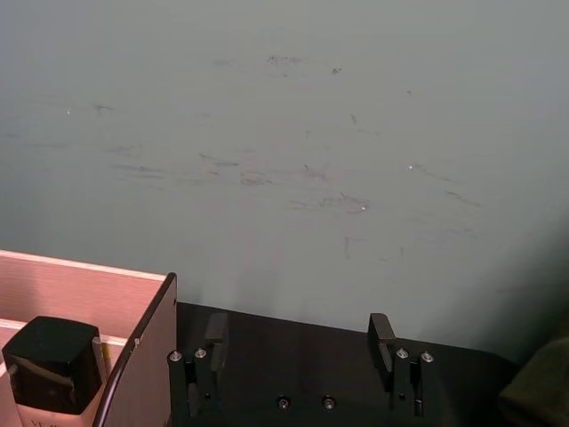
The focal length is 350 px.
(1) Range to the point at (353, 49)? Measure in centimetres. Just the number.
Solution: 30.7
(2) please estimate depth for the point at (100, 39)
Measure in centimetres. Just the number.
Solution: 32.1
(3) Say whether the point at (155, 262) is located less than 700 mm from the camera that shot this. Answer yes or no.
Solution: yes
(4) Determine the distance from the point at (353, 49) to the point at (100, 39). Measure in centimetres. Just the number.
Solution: 23.2
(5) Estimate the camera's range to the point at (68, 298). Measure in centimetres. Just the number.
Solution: 26.5
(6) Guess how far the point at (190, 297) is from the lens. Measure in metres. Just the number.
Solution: 0.438
